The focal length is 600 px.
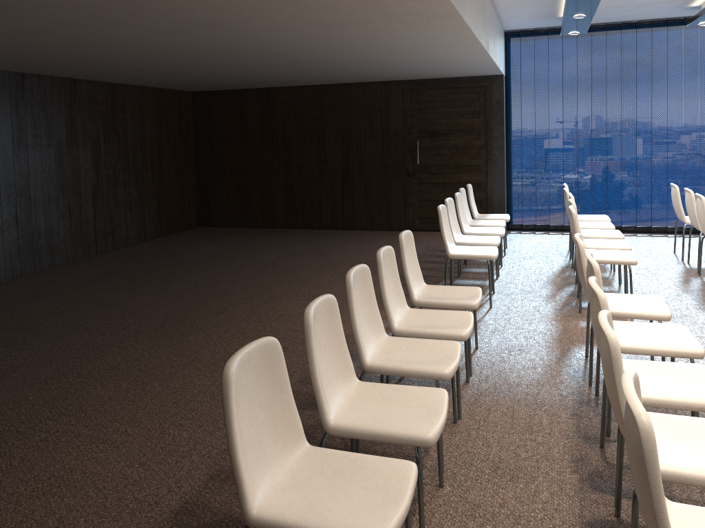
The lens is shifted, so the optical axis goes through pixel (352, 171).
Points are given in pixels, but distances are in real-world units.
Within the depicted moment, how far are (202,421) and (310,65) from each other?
4852 millimetres

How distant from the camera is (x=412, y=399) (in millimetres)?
2559

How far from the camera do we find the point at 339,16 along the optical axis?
4407 millimetres

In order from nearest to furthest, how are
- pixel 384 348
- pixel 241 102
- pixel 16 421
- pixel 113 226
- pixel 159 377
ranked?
pixel 384 348 < pixel 16 421 < pixel 159 377 < pixel 113 226 < pixel 241 102

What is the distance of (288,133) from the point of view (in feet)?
34.0

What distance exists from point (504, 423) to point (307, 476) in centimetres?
164

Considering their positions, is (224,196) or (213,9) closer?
(213,9)

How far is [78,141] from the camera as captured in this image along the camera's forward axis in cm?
818

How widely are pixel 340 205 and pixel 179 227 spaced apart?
2833mm

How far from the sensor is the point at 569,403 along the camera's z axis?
3.50 metres

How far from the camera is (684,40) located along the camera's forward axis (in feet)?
28.4

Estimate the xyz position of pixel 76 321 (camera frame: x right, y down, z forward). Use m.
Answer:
(-2.46, 1.34, 5.37)

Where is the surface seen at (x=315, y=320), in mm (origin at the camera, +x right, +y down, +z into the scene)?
(-153, 623, 2505)

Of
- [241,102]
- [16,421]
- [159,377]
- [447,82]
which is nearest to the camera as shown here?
[16,421]

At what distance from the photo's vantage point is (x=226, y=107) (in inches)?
421

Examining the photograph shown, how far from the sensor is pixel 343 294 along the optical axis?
6.03 meters

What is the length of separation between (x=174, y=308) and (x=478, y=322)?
281cm

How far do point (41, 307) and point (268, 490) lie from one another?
483 cm

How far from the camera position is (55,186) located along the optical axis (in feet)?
25.6

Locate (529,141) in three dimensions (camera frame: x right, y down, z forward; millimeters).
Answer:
(2753, -452, 9407)

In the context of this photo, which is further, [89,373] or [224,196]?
[224,196]

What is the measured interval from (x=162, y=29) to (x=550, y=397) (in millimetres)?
3821

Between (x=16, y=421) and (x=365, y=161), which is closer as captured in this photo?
(x=16, y=421)
